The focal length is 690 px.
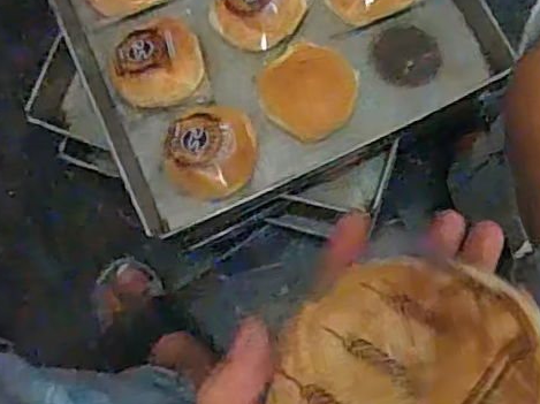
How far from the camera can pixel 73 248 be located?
3.213ft

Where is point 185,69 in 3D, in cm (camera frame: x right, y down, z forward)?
(-9.0, -14.3, 75.3)

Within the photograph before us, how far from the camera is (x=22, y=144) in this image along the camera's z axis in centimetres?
95.8

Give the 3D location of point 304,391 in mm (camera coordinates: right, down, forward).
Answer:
(13, 68, 256)

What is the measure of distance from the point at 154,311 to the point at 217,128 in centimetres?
29.3

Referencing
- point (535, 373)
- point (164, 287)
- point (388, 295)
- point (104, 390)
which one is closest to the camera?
point (535, 373)

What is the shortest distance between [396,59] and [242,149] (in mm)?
198

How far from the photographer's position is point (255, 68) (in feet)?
2.485

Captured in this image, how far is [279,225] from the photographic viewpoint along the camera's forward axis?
2.840 feet

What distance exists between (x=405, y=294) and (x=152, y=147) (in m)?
0.515

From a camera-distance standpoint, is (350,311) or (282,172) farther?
(282,172)

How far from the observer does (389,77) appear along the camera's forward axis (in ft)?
2.447

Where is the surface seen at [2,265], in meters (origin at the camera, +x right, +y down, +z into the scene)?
(-0.346, 0.080, 0.971)

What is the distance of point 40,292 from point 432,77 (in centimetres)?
59.3

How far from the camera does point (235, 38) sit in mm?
769

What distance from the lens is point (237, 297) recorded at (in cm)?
86.2

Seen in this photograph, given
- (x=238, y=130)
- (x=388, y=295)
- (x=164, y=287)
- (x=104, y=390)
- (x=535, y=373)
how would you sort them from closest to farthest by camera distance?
1. (x=535, y=373)
2. (x=388, y=295)
3. (x=104, y=390)
4. (x=238, y=130)
5. (x=164, y=287)

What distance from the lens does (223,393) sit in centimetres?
25.6

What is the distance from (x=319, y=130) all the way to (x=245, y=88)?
0.093 m

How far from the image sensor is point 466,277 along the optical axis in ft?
0.861

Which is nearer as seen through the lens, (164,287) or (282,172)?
(282,172)

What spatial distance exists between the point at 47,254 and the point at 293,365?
0.774m

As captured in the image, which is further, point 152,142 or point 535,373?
point 152,142
